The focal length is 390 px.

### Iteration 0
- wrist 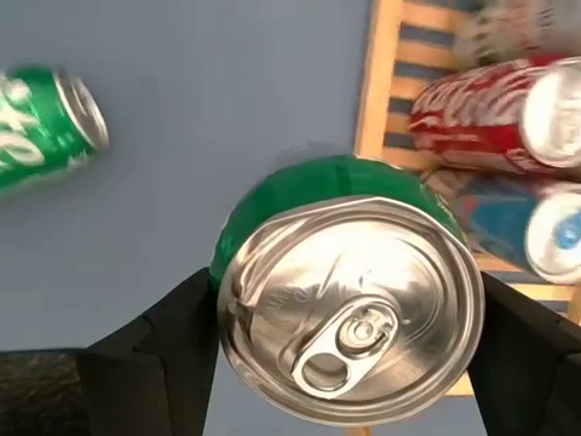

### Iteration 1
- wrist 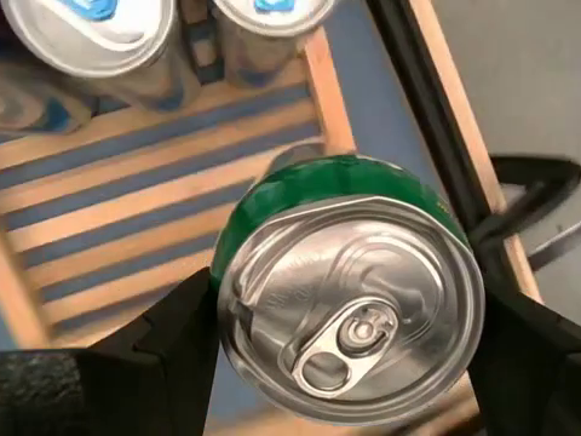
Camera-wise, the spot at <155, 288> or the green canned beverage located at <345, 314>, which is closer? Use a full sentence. Between the spot at <155, 288> and the green canned beverage located at <345, 314>, the one closer to the camera is the green canned beverage located at <345, 314>.
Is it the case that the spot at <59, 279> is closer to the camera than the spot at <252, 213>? No
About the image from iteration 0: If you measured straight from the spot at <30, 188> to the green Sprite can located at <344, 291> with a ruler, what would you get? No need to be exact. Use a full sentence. The Euclidean distance from the spot at <30, 188> to the green Sprite can located at <344, 291> measures 27 cm.
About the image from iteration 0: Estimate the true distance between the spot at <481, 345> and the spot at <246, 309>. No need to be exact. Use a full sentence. The estimated distance from the spot at <246, 309> to the spot at <481, 345> is 5 cm.
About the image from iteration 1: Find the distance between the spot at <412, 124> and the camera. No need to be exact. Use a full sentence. In camera coordinates, the spot at <412, 124> has a depth of 28 cm.
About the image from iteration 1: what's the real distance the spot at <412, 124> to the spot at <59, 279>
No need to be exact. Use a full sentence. The distance of the spot at <412, 124> from the spot at <59, 279> is about 26 cm.
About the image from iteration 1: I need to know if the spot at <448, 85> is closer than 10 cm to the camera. No
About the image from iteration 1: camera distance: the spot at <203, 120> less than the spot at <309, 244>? No
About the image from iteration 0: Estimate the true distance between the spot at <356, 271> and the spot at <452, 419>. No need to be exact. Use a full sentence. The actual distance between the spot at <356, 271> and the spot at <452, 419> is close to 37 cm.
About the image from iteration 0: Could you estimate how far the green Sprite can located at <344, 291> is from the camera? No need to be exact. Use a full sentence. In camera coordinates, the green Sprite can located at <344, 291> has a depth of 8 cm.
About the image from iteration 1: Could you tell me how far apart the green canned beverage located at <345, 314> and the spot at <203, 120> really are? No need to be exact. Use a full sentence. As the crow flies, the green canned beverage located at <345, 314> to the spot at <203, 120> is 21 cm.
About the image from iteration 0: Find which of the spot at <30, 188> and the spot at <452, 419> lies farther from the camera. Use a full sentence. Comparing the spot at <452, 419> and the spot at <30, 188>, the more distant object is the spot at <452, 419>.
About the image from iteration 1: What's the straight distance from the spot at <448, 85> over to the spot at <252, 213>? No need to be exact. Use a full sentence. The 3D distance between the spot at <448, 85> and the spot at <252, 213> comes to 24 cm.
